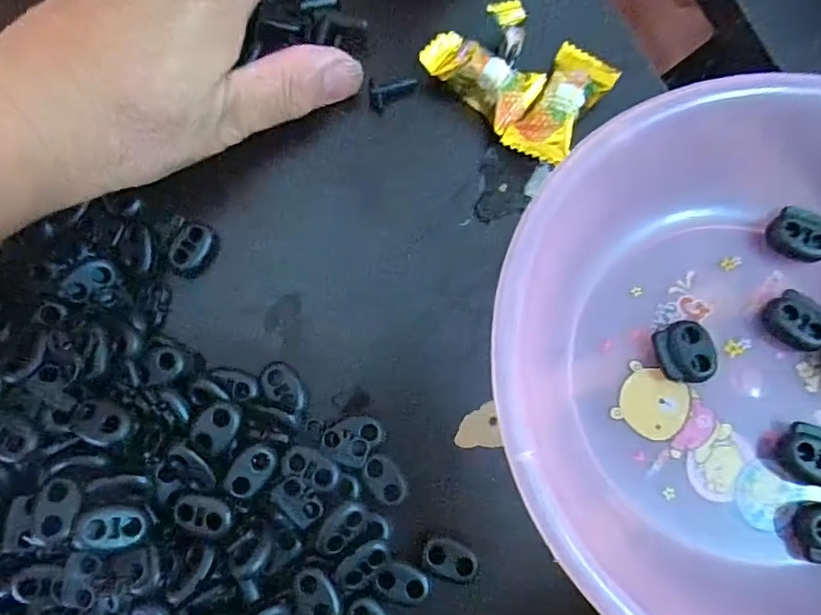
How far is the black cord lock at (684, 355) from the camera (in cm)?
18.2
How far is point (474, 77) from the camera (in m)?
0.190
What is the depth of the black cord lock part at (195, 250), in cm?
20.0
